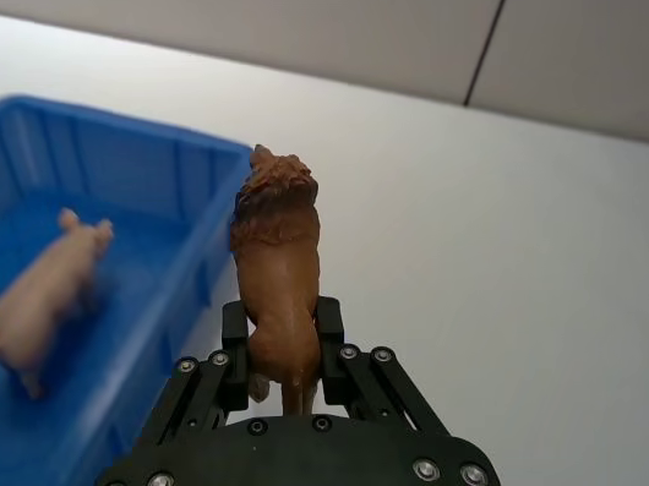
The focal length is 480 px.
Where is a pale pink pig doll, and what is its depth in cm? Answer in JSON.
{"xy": [20, 326], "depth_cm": 21.0}
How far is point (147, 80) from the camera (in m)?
0.501
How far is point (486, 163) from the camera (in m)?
0.429
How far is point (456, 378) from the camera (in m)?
0.264
